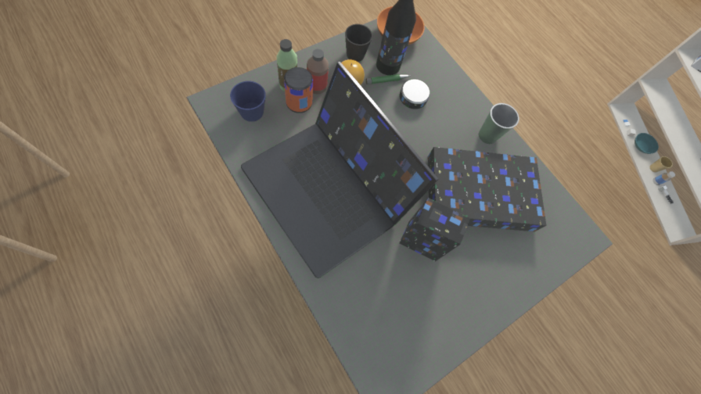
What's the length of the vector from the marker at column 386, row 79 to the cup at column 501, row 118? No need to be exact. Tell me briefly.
About 35 cm apart.
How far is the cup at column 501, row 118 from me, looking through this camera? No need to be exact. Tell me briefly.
Roughly 107 cm.
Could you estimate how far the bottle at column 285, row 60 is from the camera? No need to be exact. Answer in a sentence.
I'd say 98 cm.
